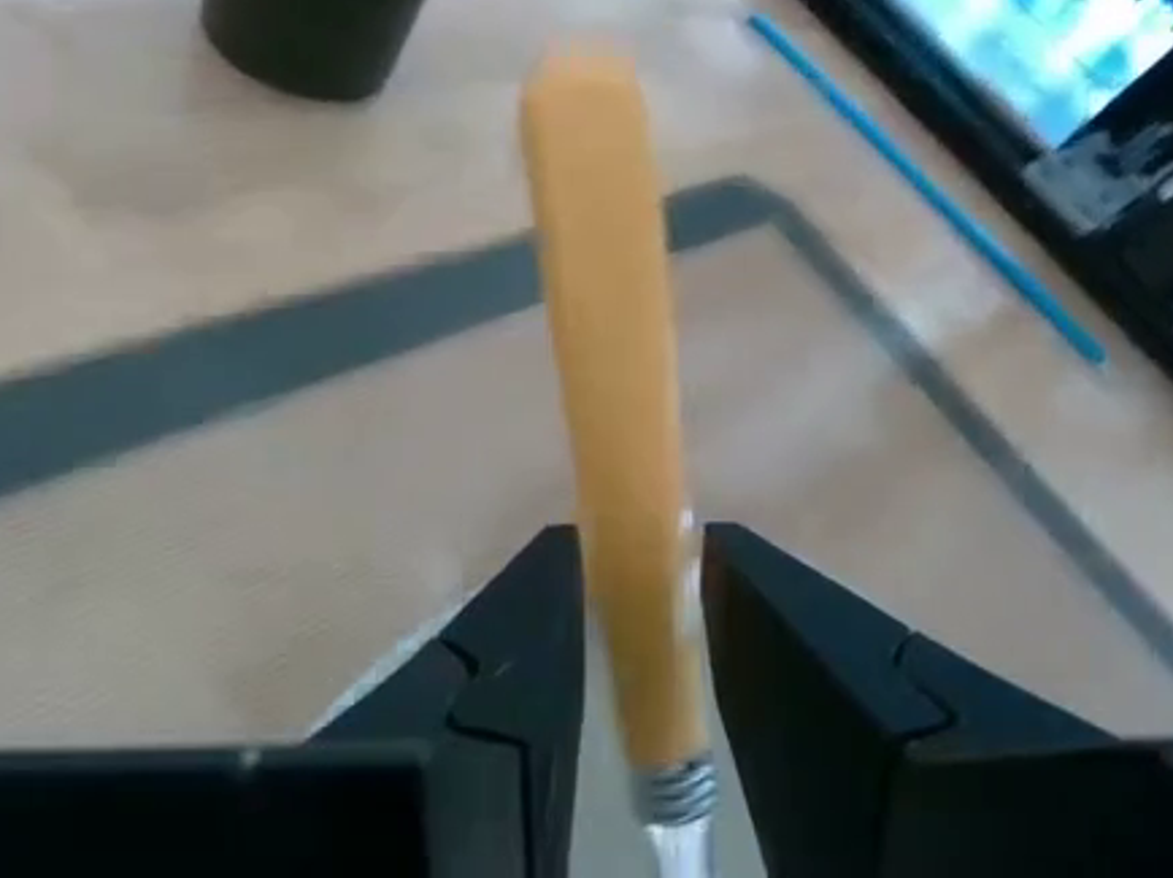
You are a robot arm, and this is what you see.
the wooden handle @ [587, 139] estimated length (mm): 92
